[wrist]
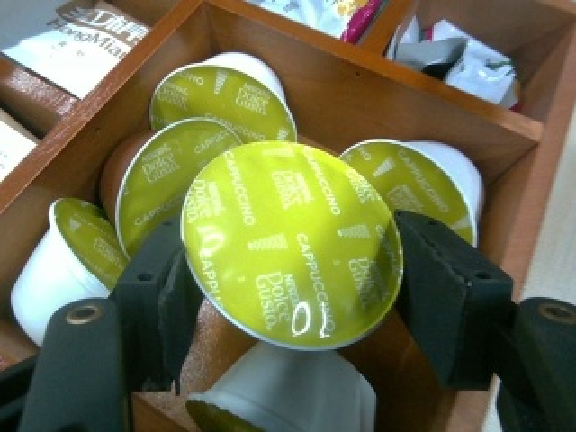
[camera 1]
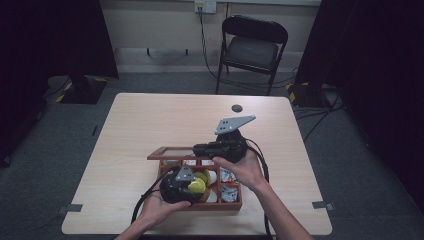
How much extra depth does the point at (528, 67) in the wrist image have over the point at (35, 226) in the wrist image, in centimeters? 5.8
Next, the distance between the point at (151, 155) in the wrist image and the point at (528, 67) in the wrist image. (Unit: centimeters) 15.4
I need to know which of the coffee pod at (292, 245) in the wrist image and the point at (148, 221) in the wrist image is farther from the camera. point at (148, 221) in the wrist image
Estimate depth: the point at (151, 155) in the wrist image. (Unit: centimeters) 10.6
